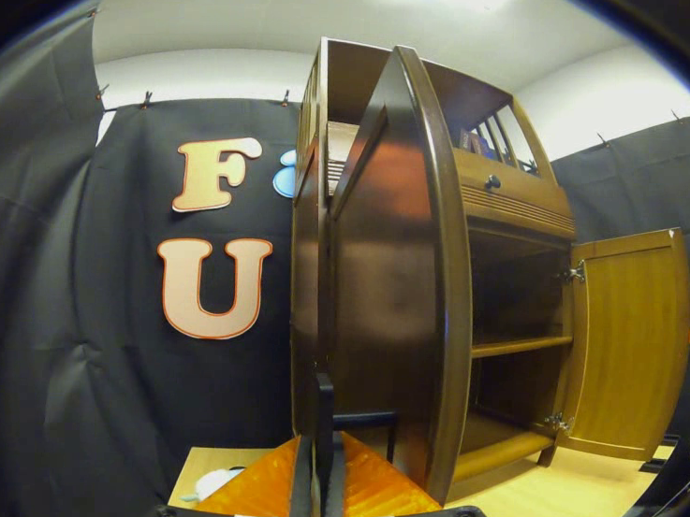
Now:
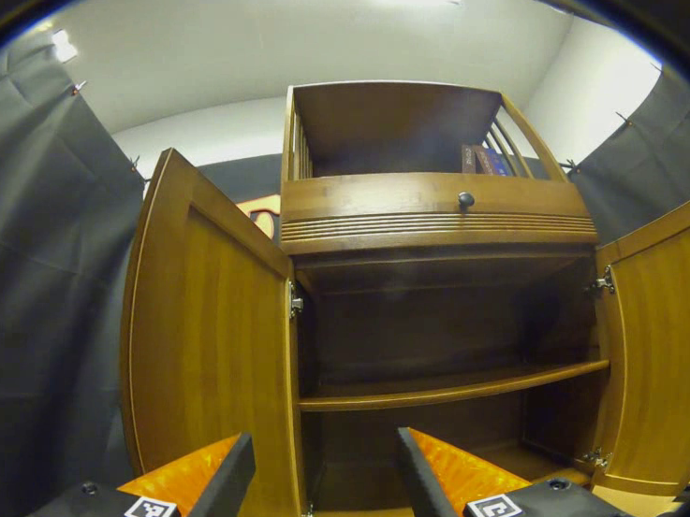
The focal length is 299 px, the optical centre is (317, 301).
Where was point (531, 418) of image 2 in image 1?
[483, 384]
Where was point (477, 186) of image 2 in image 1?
[494, 170]
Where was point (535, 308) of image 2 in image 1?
[498, 285]
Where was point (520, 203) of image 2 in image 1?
[526, 193]
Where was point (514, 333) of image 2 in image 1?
[474, 305]
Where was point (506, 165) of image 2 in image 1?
[495, 154]
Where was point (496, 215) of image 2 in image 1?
[510, 200]
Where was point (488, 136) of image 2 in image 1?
[481, 126]
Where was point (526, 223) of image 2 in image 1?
[529, 212]
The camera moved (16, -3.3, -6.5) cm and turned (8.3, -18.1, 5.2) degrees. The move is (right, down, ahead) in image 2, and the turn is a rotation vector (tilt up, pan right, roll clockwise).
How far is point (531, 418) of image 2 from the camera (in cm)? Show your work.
Match in image 1: (483, 384)
Lens distortion: too large to triangulate
Depth by eye ≈ 59.0 cm
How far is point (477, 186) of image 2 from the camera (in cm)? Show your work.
Match in image 1: (494, 170)
Lens distortion: too large to triangulate
Depth by eye ≈ 40.5 cm
